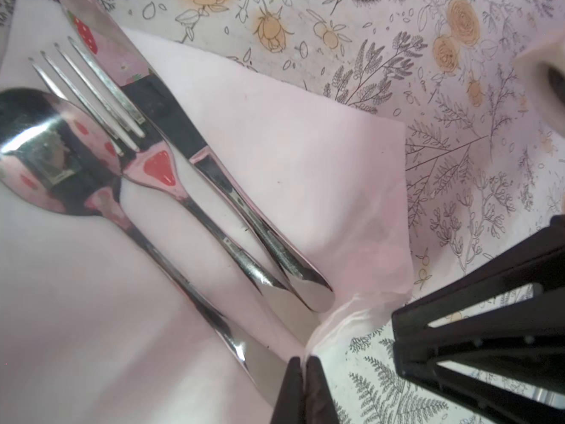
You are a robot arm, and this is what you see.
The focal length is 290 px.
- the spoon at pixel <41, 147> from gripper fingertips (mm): 122
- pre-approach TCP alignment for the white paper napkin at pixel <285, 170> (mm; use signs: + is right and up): -10, 35
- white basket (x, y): White basket not visible
